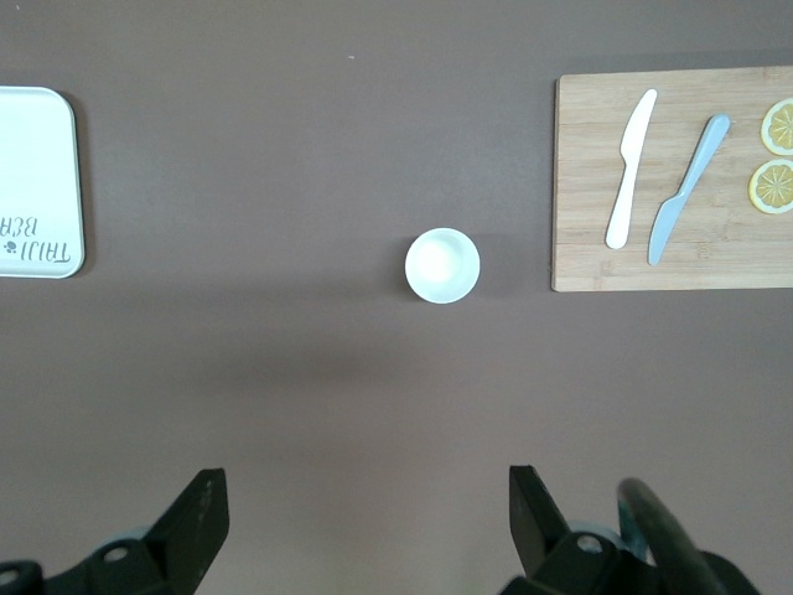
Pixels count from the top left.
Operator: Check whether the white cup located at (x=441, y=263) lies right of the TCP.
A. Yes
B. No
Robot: A. Yes
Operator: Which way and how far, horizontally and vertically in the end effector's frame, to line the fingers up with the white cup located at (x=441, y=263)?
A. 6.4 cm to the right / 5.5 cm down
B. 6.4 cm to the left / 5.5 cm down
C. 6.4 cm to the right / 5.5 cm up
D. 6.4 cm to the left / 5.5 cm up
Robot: C. 6.4 cm to the right / 5.5 cm up
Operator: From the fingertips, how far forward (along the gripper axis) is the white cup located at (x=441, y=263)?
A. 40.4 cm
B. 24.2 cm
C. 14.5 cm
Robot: A. 40.4 cm
